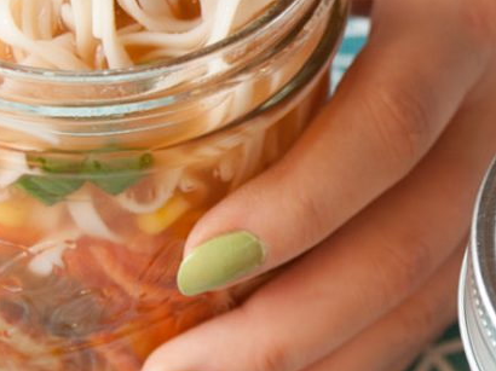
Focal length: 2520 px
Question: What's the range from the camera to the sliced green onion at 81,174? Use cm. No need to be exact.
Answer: About 43cm.

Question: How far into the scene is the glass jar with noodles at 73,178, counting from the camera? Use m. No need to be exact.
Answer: About 0.43m.

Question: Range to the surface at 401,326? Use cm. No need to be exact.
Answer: About 49cm.

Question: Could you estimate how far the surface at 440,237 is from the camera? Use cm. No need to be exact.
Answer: About 48cm.

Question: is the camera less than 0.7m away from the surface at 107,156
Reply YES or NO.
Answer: YES.

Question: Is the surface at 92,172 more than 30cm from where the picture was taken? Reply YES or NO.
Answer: YES.

